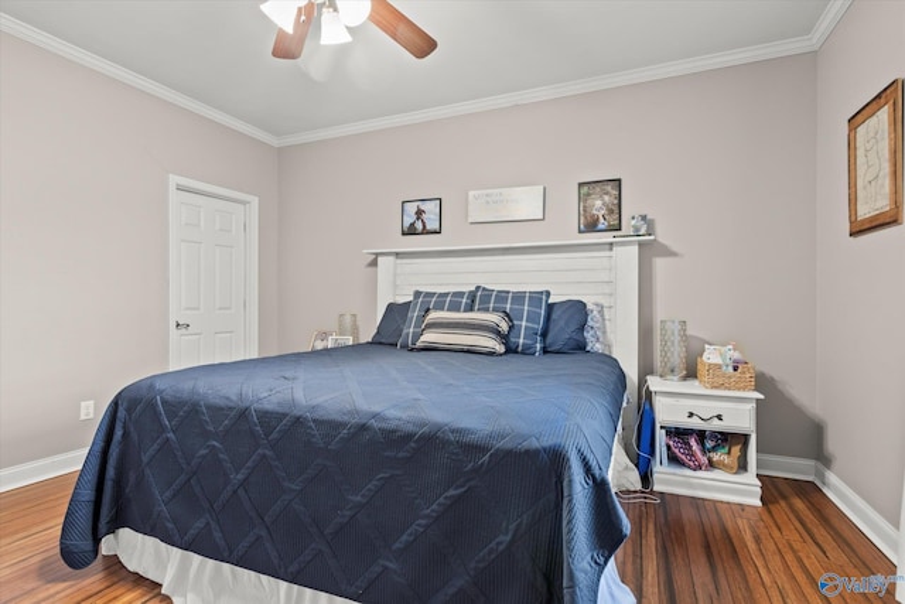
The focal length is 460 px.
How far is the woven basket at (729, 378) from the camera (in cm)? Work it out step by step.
Edge pixels: (696, 372), (755, 378)
True size ≈ 31.7 cm
Size in pixels = √((755 - 696)² + (378 - 372)²) = 59 px
Depth = focal length × true size / size in pixels = 460 × 31.7 / 59 = 247.2 cm
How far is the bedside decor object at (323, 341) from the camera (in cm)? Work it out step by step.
Edge pixels: (312, 334), (335, 334)
True size ≈ 19.7 cm
Size in pixels = 335 - 312 = 23 px
Depth = focal length × true size / size in pixels = 460 × 19.7 / 23 = 394.0 cm
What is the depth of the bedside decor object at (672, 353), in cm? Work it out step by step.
Edge pixels: (673, 318), (672, 379)
True size ≈ 35.7 cm
Size in pixels = √((673 - 672)² + (379 - 318)²) = 61 px
Depth = focal length × true size / size in pixels = 460 × 35.7 / 61 = 269.2 cm
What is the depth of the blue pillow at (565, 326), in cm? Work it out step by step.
Edge pixels: (565, 300), (565, 353)
True size ≈ 32.8 cm
Size in pixels = 353 - 300 = 53 px
Depth = focal length × true size / size in pixels = 460 × 32.8 / 53 = 284.7 cm
